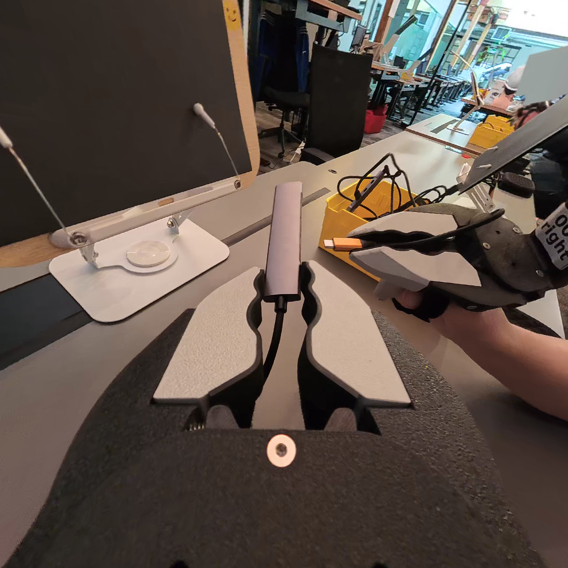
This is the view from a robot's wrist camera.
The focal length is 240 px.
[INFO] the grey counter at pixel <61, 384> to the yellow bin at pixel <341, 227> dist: 43.4 cm
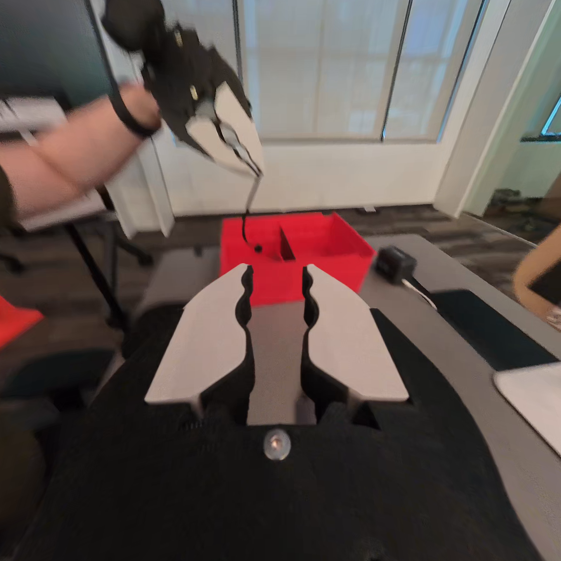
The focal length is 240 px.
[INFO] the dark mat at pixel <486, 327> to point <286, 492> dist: 53.0 cm
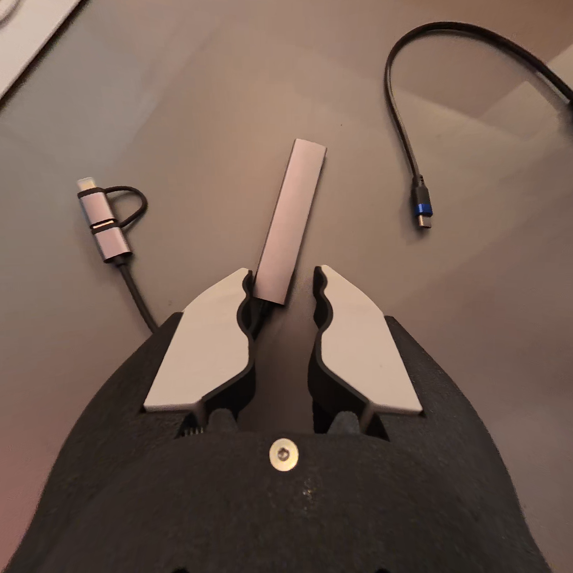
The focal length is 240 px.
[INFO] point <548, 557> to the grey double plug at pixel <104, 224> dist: 29.7 cm
